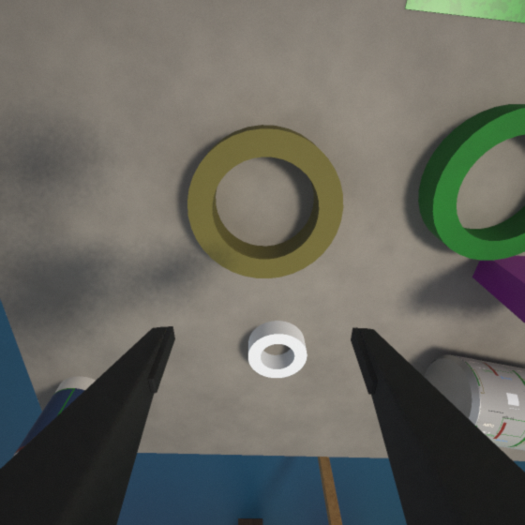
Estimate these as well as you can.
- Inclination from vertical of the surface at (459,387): 0 degrees
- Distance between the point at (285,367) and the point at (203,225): 16 cm
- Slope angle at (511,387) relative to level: 68 degrees
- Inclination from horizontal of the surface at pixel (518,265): 90 degrees
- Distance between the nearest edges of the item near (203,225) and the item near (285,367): 6 cm
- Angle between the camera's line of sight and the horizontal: 62 degrees
